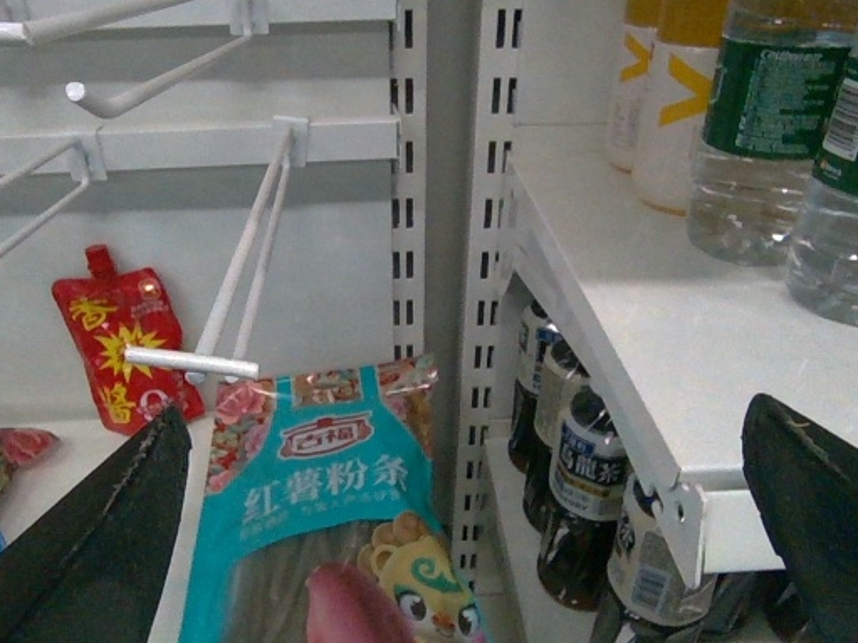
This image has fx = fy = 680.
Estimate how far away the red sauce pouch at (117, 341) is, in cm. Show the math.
Physical span ≈ 8.8 cm
Edges: (81, 355), (177, 318)
Span in pixels = √((177 − 81)² + (355 − 318)²) = 103 px
Depth = focal length × physical span ÷ span in pixels = 680 × 8.8 ÷ 103 = 58.1 cm
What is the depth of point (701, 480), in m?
0.24
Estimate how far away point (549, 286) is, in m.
0.41
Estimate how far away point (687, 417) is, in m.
0.26
